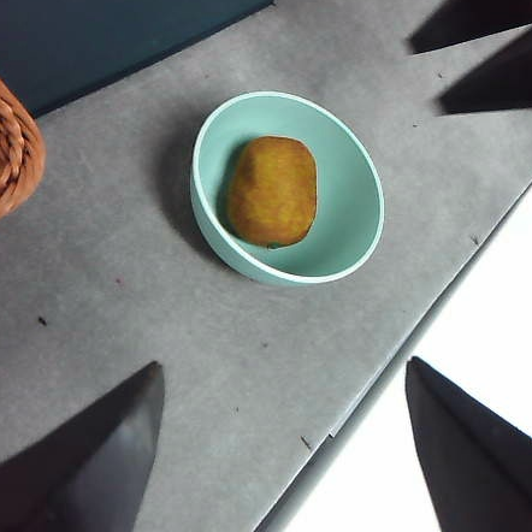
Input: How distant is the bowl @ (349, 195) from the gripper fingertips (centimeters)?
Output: 24.9 cm.
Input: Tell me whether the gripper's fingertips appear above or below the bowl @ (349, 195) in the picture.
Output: Below.
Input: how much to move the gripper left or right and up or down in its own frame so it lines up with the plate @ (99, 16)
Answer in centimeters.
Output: Left by 12.2 cm, up by 8.5 cm.
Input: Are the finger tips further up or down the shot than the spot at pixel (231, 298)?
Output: Down.
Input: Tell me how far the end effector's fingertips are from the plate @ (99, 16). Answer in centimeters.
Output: 31.5 cm.
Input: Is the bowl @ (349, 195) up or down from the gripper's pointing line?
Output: Down.
